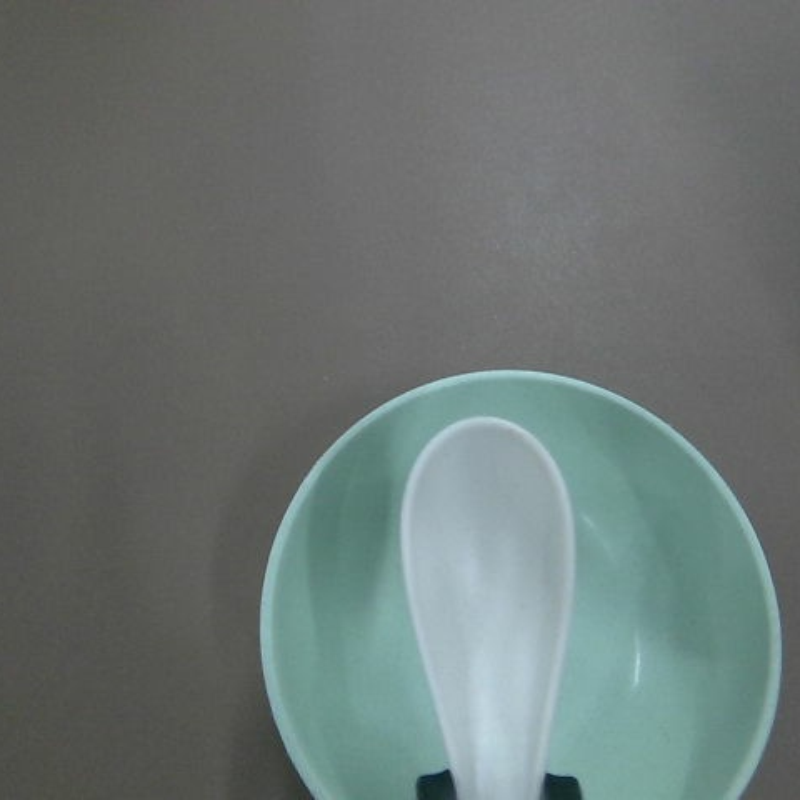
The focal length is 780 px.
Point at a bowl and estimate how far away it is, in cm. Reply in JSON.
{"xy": [670, 679], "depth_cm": 22.7}
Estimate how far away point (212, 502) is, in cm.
26.4
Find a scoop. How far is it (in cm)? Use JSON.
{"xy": [489, 549], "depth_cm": 17.6}
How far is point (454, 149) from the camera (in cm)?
32.9
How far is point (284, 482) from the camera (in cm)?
26.8
